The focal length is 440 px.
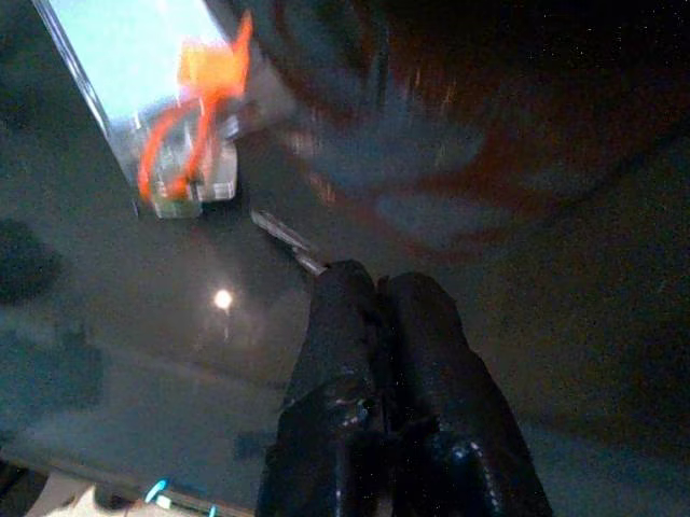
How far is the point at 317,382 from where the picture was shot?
0.06 meters

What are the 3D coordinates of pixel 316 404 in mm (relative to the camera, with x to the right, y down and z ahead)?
(-4, 21, 60)

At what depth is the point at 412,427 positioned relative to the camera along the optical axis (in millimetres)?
59

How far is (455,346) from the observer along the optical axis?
0.07m

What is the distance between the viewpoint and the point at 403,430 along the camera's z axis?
5.9 cm

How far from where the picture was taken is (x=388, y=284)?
96mm

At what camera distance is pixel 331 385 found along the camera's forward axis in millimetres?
60

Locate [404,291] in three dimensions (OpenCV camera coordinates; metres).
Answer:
(0.011, 0.007, 0.084)

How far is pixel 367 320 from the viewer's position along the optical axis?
7.3 centimetres

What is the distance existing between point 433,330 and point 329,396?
22 mm

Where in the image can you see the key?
(287, 238)

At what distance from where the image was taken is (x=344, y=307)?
0.247ft
